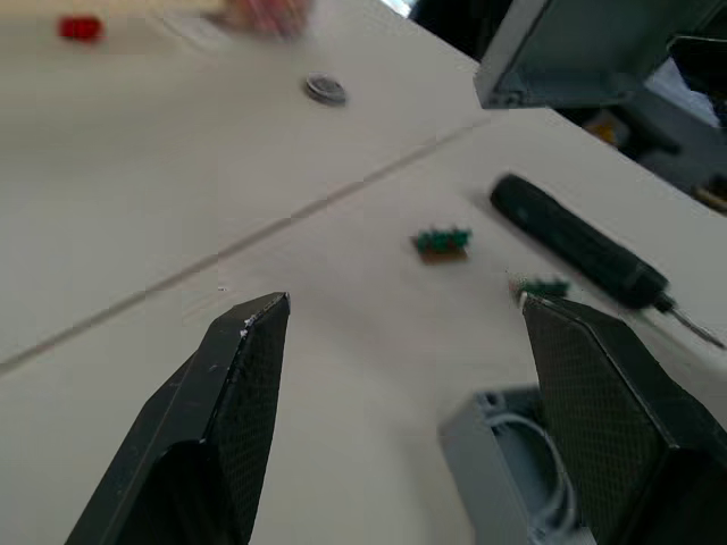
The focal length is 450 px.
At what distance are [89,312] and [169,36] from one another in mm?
378

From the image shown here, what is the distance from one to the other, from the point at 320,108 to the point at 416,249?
0.213 meters

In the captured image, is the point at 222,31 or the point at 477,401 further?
the point at 222,31

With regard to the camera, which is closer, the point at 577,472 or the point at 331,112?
the point at 577,472

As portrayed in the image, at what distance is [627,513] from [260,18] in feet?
1.745

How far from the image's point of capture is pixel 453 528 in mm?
212

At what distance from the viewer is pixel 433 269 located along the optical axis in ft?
1.122

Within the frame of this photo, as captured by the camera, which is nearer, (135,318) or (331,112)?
(135,318)

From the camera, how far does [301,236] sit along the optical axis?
32.4cm

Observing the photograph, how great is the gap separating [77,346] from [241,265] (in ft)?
0.333

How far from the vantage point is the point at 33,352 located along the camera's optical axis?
0.212 metres

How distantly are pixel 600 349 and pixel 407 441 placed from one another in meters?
0.184

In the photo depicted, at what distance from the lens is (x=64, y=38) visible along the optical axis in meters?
0.408

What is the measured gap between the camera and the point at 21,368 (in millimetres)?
206

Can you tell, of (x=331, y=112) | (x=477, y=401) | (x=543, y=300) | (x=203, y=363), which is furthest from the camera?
(x=331, y=112)

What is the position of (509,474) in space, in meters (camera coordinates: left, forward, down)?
(-0.064, 0.197, 0.090)

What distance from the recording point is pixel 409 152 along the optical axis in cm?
46.0

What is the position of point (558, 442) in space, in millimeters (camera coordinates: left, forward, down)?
(-36, 82, 32)

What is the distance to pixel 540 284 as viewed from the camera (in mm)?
370

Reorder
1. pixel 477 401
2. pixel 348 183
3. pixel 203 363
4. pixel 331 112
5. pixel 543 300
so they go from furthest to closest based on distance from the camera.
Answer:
pixel 331 112 → pixel 348 183 → pixel 477 401 → pixel 543 300 → pixel 203 363

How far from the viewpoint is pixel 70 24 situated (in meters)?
0.398

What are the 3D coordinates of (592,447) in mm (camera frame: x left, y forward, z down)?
(-36, 70, 28)

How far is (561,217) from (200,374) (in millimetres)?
392
